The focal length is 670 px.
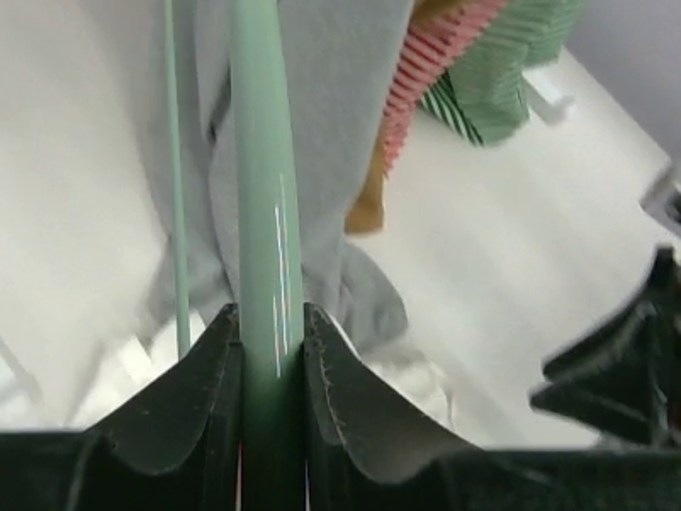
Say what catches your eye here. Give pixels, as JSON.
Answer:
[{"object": "hanger", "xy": [264, 131]}]

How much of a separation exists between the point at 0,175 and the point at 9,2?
0.188 metres

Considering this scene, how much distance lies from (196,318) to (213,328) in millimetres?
374

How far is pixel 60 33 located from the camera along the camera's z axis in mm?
572

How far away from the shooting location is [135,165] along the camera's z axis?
540mm

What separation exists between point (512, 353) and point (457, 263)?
9.2cm

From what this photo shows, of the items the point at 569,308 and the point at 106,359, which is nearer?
the point at 106,359

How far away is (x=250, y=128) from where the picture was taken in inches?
4.94

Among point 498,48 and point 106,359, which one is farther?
point 498,48

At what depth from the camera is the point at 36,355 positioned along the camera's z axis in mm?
444

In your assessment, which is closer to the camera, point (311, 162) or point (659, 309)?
point (659, 309)

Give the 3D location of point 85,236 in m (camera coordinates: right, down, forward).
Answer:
(-0.198, -0.014, 0.496)

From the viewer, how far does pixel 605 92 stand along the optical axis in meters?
0.834

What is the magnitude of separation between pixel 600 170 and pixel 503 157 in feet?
0.408

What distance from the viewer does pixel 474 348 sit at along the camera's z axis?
1.931ft

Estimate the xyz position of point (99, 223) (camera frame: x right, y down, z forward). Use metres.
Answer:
(-0.190, -0.025, 0.506)

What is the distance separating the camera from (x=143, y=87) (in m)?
0.579

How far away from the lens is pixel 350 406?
0.091 m
